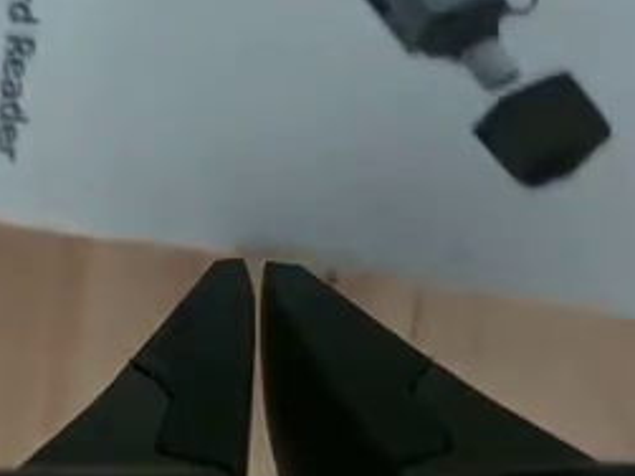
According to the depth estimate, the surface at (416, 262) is 0.11 m from the camera.
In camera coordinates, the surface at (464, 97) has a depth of 0.10 m.
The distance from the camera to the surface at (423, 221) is 0.11 m.
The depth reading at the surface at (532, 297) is 0.11 m.
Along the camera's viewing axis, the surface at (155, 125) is 0.11 m out.
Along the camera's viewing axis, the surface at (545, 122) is 0.11 m out.
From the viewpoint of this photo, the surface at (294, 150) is 0.11 m away.
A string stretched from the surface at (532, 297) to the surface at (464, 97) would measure 0.03 m.
